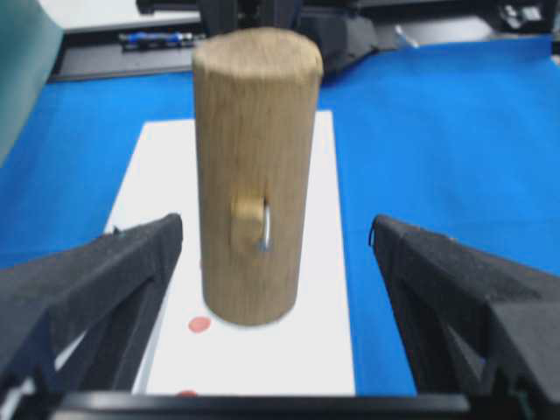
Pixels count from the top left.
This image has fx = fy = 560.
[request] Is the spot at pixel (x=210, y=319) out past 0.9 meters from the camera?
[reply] No.
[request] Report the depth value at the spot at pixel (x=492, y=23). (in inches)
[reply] 31.0 inches.
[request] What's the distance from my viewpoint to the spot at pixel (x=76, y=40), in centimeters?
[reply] About 89.2 centimeters from the camera.
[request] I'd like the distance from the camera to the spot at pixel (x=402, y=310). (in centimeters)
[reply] Looks like 13.9 centimeters.
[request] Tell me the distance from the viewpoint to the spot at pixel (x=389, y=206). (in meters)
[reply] Looks like 0.517 meters.
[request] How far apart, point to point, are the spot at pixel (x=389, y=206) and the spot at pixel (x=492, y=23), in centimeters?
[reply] That's roughly 42.8 centimeters.
